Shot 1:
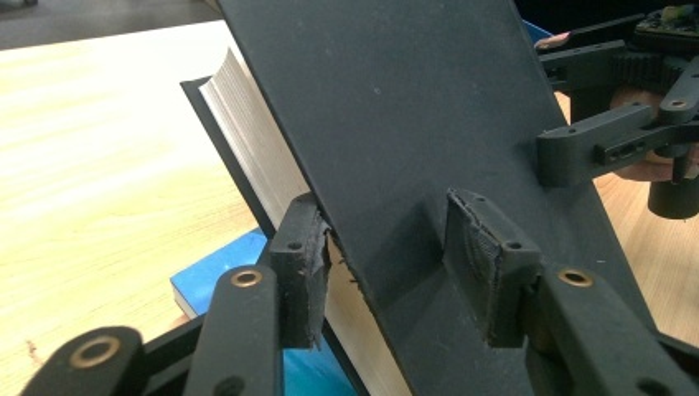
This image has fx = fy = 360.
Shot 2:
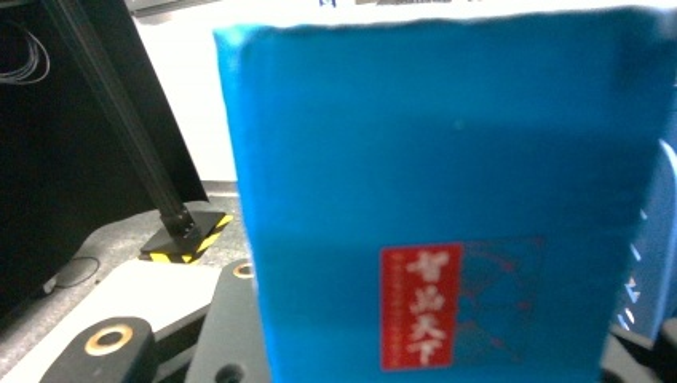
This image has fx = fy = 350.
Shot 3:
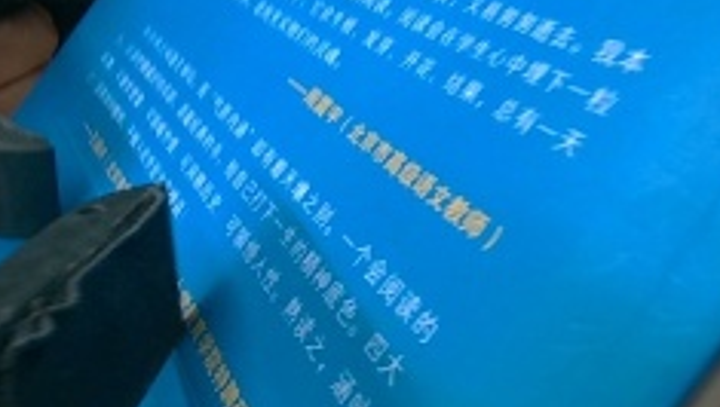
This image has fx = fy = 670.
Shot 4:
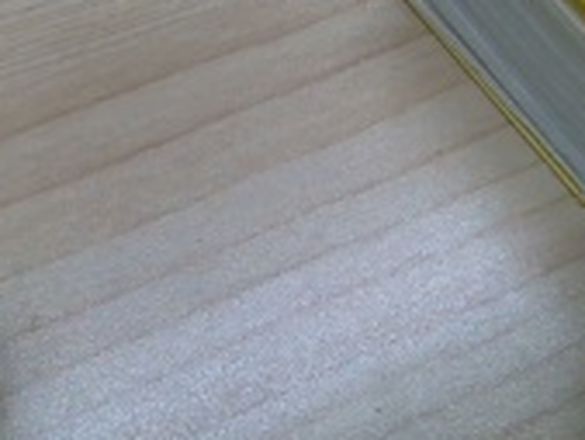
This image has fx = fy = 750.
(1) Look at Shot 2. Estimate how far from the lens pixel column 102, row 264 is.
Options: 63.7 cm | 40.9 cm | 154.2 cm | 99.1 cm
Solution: 154.2 cm
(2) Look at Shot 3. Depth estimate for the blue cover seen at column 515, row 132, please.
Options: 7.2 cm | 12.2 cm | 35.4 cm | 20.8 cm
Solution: 7.2 cm
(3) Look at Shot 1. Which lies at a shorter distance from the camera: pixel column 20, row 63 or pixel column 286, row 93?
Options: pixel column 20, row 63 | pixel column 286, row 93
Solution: pixel column 286, row 93
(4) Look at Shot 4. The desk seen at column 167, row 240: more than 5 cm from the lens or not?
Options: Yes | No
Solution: Yes
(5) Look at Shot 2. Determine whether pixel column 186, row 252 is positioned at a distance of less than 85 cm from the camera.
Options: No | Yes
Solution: No
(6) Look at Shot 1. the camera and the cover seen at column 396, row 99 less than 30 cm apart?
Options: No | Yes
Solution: Yes
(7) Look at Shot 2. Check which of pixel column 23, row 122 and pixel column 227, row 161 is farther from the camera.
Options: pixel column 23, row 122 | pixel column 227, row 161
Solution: pixel column 227, row 161
